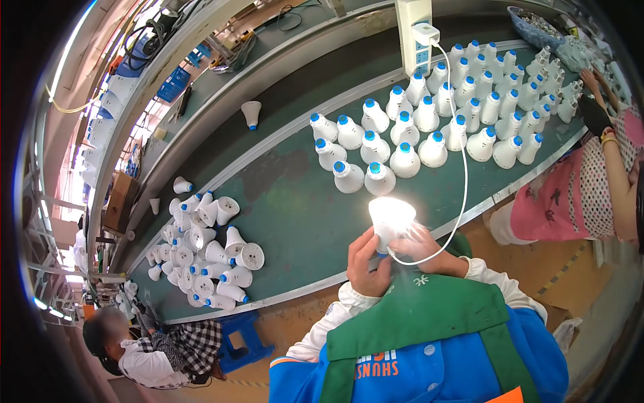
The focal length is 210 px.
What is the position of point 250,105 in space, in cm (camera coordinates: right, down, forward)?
(-26.9, -30.7, 53.0)

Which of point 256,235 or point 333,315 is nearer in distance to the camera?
point 333,315

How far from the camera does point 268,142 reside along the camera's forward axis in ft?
1.769

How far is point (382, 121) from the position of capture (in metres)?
0.427

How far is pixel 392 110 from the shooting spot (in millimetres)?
416

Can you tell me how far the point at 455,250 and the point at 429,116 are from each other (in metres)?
0.314

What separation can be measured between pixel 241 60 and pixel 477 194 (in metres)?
1.013

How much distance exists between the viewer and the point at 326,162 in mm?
443

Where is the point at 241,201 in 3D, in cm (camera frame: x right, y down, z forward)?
(-27.4, -1.4, 53.7)

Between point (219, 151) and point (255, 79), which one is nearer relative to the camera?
point (255, 79)

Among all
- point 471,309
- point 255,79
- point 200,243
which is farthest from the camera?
point 255,79

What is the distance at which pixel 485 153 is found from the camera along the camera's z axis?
1.127ft

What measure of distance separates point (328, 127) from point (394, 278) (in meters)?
0.343

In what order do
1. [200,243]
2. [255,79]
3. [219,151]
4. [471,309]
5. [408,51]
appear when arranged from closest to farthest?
1. [471,309]
2. [408,51]
3. [200,243]
4. [255,79]
5. [219,151]

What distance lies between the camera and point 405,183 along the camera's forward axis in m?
0.415

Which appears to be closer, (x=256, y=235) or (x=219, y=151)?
(x=256, y=235)

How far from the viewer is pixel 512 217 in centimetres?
63.9

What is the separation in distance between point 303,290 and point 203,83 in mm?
1152

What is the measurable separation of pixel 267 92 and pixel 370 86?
353 millimetres

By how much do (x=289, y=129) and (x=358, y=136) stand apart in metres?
0.212

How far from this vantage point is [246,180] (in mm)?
546

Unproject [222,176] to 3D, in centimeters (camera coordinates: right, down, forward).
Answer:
(-37.1, -9.7, 57.9)

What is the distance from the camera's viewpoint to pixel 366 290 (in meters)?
0.296
